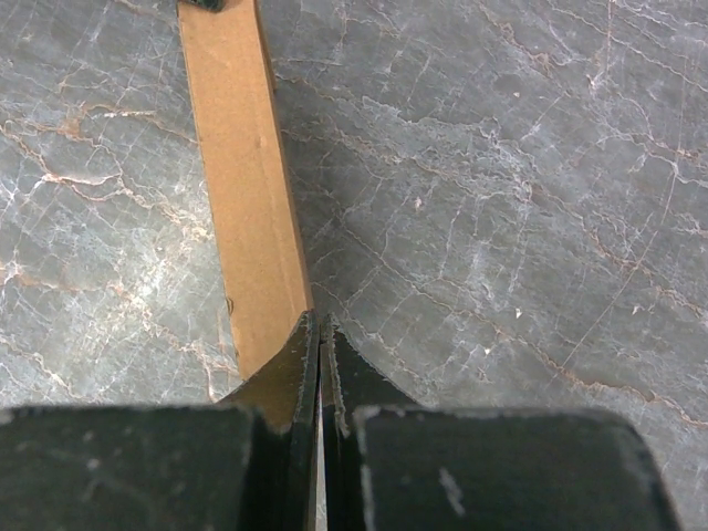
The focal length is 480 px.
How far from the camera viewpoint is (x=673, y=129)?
246 mm

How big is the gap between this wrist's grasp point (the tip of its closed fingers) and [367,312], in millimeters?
89

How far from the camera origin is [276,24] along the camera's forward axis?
24.1 cm

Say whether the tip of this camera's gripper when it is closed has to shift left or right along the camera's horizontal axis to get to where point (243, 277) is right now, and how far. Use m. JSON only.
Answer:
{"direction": "left", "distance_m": 0.024}

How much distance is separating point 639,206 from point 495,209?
72 mm

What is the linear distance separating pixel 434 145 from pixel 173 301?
0.152m

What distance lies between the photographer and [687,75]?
9.74 inches

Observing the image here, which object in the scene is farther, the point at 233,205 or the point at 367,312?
the point at 367,312

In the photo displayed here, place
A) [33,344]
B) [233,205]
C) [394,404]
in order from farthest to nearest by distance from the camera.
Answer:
[33,344] > [233,205] > [394,404]

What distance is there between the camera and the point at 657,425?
0.785 ft

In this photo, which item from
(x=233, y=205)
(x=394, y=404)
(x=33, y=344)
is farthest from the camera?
(x=33, y=344)

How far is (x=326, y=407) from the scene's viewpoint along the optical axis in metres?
0.077

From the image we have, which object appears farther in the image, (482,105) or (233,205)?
(482,105)

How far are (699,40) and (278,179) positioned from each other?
234 mm

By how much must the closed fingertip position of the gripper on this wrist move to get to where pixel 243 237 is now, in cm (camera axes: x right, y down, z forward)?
(-2.5, -2.6, 0.3)

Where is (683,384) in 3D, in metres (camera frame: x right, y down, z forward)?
(0.160, 0.058, 0.241)

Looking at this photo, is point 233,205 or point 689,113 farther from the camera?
point 689,113

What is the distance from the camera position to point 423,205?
240 millimetres

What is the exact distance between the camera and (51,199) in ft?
0.765

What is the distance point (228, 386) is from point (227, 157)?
12.5 cm

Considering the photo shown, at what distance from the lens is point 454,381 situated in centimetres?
23.7

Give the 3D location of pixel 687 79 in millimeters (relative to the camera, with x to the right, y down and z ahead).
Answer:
(166, -93, 247)

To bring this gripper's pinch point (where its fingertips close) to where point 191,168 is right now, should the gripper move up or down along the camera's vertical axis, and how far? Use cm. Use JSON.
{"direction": "up", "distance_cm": 6.6}

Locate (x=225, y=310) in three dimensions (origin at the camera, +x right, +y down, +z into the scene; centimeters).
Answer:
(-6.4, 2.2, 23.4)

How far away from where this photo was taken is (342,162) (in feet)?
0.785

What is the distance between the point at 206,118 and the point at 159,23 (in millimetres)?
125

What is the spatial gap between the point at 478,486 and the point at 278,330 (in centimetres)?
12.3
